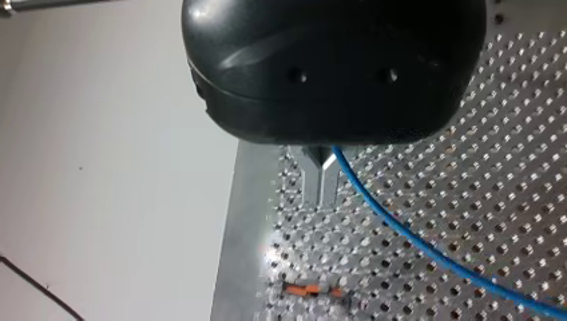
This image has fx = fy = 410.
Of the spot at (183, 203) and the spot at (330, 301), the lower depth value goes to the spot at (330, 301).
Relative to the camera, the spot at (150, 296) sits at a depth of 45.8 centimeters.
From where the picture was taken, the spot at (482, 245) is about 37.1 centimeters away.
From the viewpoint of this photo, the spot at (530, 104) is 40.3 centimeters away.
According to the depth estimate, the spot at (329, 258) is 40.2 centimeters from the camera.
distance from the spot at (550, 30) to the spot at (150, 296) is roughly 51.9 centimeters
